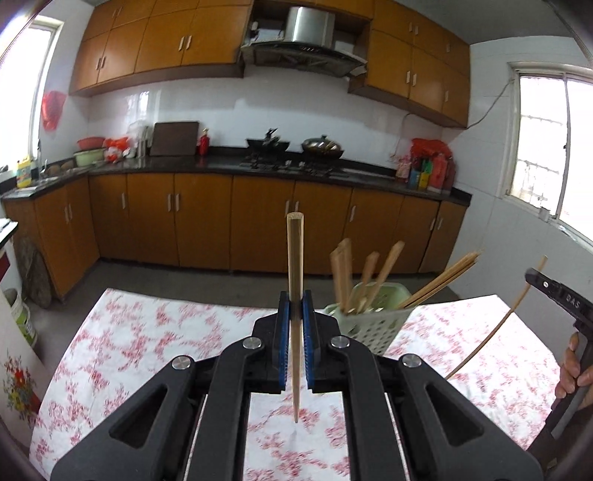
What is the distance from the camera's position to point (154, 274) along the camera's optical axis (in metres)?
1.43

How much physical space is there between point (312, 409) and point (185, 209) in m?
1.35

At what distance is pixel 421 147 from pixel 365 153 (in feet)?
1.79

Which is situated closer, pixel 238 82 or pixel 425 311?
pixel 425 311

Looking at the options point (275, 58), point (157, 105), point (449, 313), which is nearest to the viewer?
point (449, 313)

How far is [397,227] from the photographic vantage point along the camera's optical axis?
5.220 feet

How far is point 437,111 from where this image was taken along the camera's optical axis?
1.42 m

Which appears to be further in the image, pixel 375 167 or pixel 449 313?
pixel 375 167

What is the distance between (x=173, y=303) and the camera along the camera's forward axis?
412 millimetres

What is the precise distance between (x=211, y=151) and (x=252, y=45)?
35.96 inches

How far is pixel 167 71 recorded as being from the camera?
1.12 m

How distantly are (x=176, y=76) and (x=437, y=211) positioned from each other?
2354mm

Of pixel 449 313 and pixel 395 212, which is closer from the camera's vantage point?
pixel 449 313

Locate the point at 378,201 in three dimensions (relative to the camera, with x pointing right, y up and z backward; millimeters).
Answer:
(555, 268, -1479)

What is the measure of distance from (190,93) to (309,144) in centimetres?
110.6

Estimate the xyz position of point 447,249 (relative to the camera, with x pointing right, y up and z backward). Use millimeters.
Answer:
(1373, -82, -1767)

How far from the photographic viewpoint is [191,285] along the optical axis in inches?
55.92

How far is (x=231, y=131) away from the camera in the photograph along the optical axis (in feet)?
5.43

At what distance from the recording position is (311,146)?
4.874 feet

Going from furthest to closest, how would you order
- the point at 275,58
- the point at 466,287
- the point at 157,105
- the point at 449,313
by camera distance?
the point at 466,287 > the point at 157,105 > the point at 275,58 > the point at 449,313

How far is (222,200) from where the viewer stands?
1.33 m

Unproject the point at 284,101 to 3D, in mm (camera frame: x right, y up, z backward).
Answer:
(-97, 1121, -1614)

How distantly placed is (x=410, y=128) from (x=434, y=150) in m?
0.33
